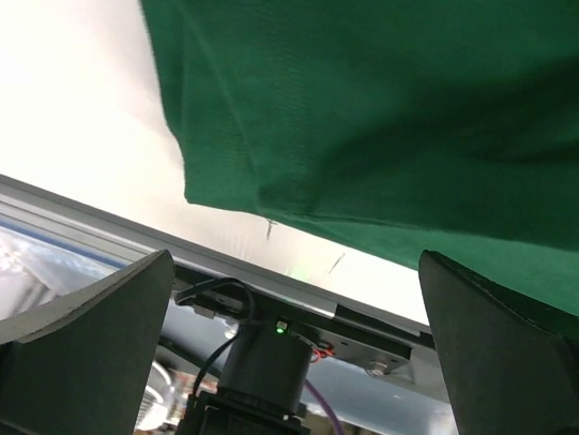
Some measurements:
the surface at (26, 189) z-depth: 304mm
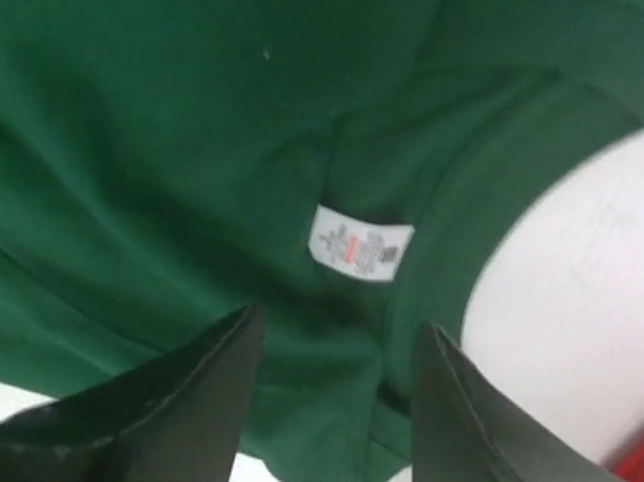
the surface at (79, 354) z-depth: 244mm
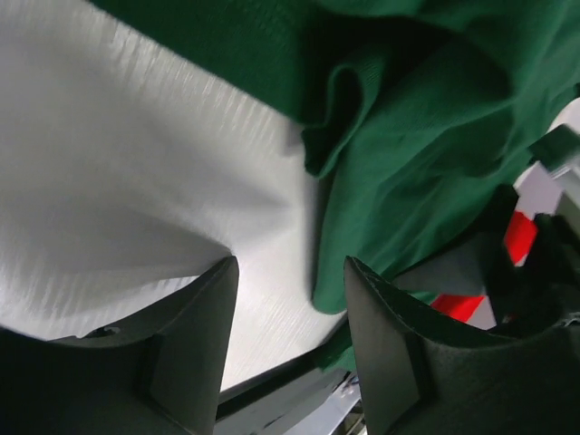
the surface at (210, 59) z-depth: 88mm
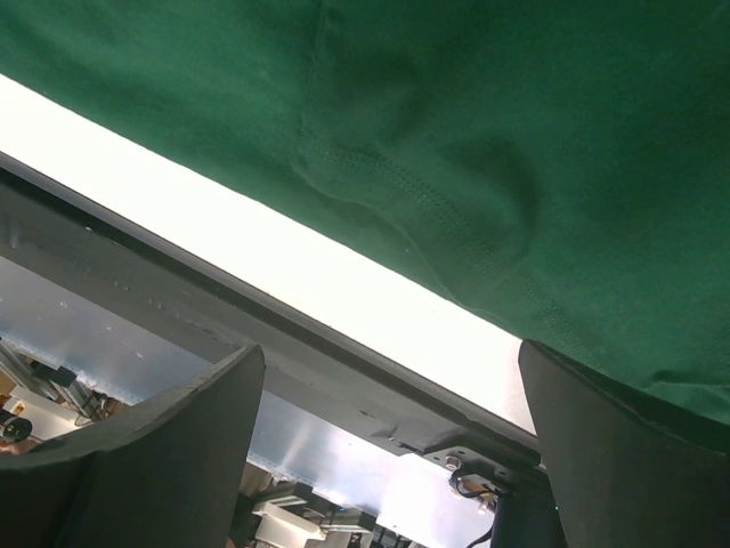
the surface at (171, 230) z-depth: 260mm
